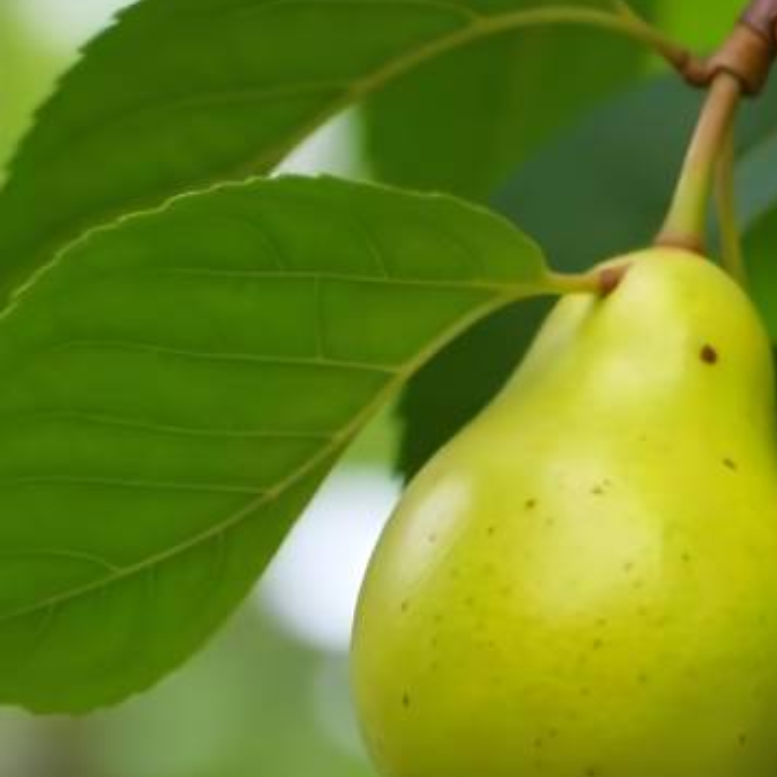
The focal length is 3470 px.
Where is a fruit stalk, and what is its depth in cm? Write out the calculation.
Location: (701, 164)
Endpoints: (677, 245), (730, 73)
Size in the image = sqrt((730 - 677)**2 + (245 - 73)**2) = 180 px
Physical size ~ 2.5 cm
Depth = focal length * physical size / size in the image = 3470 * 2.5 / 180 = 48.2 cm
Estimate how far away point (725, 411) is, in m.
0.45
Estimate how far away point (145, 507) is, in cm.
45.4
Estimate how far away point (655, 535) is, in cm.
41.9
